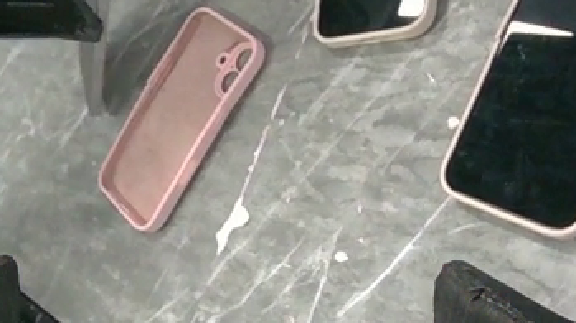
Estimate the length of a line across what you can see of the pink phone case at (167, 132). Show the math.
Real span ≈ 15.5 cm
Edge pixels: (120, 210), (235, 24)
Span in pixels = √((235 - 120)² + (210 - 24)²) = 219 px
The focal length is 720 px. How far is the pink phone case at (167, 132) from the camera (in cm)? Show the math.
Distance from the camera = focal length · real span / span in pixels = 720 · 15.5 / 219 = 51.0 cm
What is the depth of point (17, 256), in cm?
58.3
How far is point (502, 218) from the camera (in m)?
0.349
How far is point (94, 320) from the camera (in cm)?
51.1
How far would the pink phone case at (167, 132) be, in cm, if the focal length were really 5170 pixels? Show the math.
Distance from the camera = focal length · real span / span in pixels = 5170 · 15.5 / 219 = 365.9 cm
